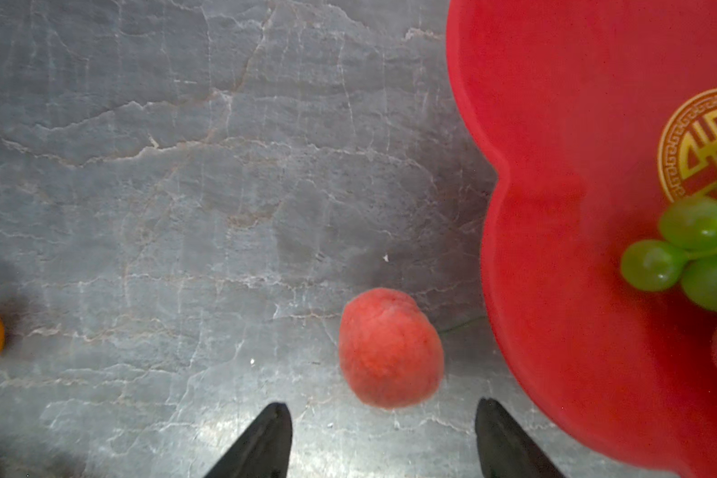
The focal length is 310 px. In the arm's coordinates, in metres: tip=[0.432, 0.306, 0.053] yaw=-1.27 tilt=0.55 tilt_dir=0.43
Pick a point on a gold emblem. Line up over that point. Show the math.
Gold emblem: at (709, 137)
Going straight down, the gripper lands at: (379, 409)
Error right in the image ≈ 0.139 m
Error up in the image ≈ 0.094 m
Image right, in the arm's axes = (cos(yaw), sin(yaw)) = (cos(-1.27), sin(-1.27)) = (0.296, -0.955)
Image up, in the arm's axes = (-sin(yaw), cos(yaw)) = (0.955, 0.296)
Move = error right × image right + error up × image up = 0.139 × (0.296, -0.955) + 0.094 × (0.955, 0.296) = (0.131, -0.105) m
Goal = tip + move = (0.432, 0.306) + (0.131, -0.105) = (0.563, 0.201) m
Length of the move = √(0.131² + (-0.105)²) = 0.168 m
Already lined up (within 0.02 m)? 0.168 ≥ 0.02, so no
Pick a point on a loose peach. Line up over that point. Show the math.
Loose peach: at (389, 346)
Going straight down, the gripper lands at: (379, 409)
Error right in the image ≈ 0.003 m
Error up in the image ≈ 0.019 m
Image right, in the arm's axes = (cos(yaw), sin(yaw)) = (cos(-1.27), sin(-1.27)) = (0.296, -0.955)
Image up, in the arm's axes = (-sin(yaw), cos(yaw)) = (0.955, 0.296)
Move = error right × image right + error up × image up = 0.003 × (0.296, -0.955) + 0.019 × (0.955, 0.296) = (0.019, 0.003) m
Goal = tip + move = (0.432, 0.306) + (0.019, 0.003) = (0.451, 0.309) m
Length of the move = √(0.019² + 0.003²) = 0.019 m
Already lined up (within 0.02 m)? 0.019 < 0.02, so yes
